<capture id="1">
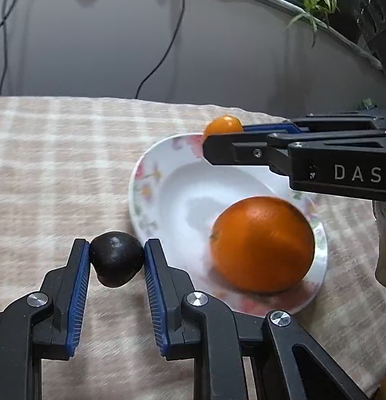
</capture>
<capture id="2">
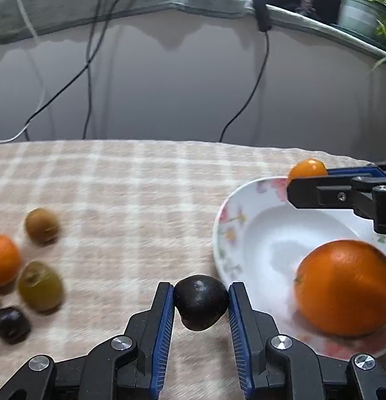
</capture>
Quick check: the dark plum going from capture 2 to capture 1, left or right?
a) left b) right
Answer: a
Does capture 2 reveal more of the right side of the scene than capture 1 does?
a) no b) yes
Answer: a
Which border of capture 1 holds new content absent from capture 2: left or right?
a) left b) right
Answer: b
